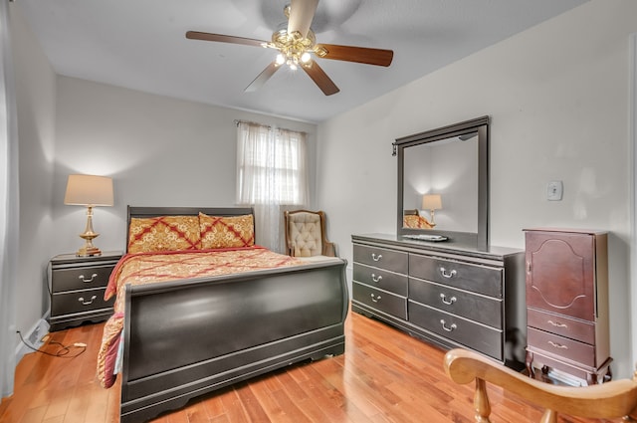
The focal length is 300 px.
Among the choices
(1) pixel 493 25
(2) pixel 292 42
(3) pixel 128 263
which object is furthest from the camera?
(3) pixel 128 263

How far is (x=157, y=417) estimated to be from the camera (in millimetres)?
1733

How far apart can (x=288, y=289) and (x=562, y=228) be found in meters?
2.00

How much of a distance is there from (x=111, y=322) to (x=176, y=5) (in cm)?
214

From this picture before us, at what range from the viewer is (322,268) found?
2412 mm

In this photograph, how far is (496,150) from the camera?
2602 mm

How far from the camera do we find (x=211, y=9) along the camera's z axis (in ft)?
7.05

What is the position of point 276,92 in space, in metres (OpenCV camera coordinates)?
(-0.52, -1.46, 3.66)

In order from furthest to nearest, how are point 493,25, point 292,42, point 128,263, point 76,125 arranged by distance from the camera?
point 76,125 > point 128,263 > point 493,25 > point 292,42

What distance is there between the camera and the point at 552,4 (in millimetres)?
2078

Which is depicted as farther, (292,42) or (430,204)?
(430,204)

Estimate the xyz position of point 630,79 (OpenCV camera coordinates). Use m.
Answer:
(1.97, -0.84, 1.88)

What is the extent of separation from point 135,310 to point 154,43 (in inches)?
88.0

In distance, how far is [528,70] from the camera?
2.39 metres

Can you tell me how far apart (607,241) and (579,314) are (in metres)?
0.53

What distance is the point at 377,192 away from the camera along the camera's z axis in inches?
151

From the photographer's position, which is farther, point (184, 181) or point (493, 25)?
point (184, 181)

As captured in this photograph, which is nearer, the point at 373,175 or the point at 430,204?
the point at 430,204

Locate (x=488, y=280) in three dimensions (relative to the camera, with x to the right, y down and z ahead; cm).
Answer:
(127, 51, 223)

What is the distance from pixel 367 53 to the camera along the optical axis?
2078mm

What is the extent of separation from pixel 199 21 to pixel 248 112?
2109mm

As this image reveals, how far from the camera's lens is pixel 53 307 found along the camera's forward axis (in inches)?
112

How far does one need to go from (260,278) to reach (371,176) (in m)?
2.34
